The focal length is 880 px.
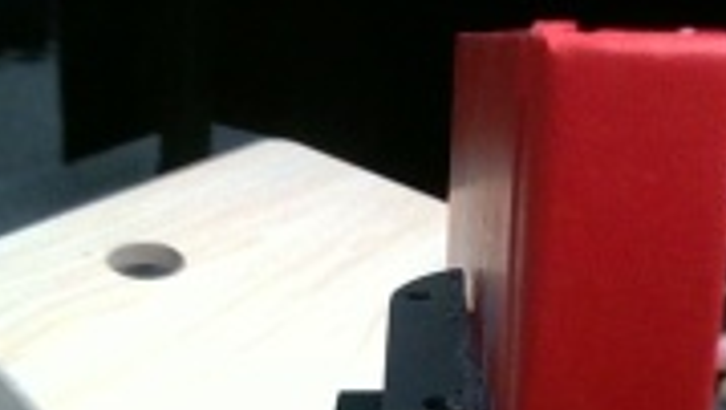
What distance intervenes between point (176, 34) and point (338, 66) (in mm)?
329

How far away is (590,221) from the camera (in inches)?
2.20

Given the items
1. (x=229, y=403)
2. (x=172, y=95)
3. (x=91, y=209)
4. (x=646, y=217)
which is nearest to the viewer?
(x=646, y=217)

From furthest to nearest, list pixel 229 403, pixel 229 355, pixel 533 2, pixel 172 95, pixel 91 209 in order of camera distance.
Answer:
pixel 172 95 → pixel 533 2 → pixel 91 209 → pixel 229 355 → pixel 229 403

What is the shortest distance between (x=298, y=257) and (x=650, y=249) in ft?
1.93

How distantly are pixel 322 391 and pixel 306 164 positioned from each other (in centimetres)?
31.7

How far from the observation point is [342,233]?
683 mm

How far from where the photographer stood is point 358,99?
181.6 cm

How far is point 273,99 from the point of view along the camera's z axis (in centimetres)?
194.4

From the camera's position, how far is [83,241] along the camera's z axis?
621 millimetres

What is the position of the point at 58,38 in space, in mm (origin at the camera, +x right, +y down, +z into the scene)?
(-536, -292, 1649)

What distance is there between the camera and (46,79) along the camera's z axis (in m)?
2.73

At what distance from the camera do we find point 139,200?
0.69 metres

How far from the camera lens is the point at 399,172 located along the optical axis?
181.2 centimetres

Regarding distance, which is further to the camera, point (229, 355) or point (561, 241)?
point (229, 355)

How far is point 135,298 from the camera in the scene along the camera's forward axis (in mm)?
565

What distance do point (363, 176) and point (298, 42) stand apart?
112.7 centimetres

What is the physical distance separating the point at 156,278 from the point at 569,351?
0.56 meters

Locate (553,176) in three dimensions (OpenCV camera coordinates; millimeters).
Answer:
(12, -2, 56)

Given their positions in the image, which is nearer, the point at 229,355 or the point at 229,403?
the point at 229,403

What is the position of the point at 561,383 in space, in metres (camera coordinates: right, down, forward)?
(0.013, 0.012, 0.057)

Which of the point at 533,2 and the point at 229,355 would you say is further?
the point at 533,2

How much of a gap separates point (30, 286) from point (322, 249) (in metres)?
0.20
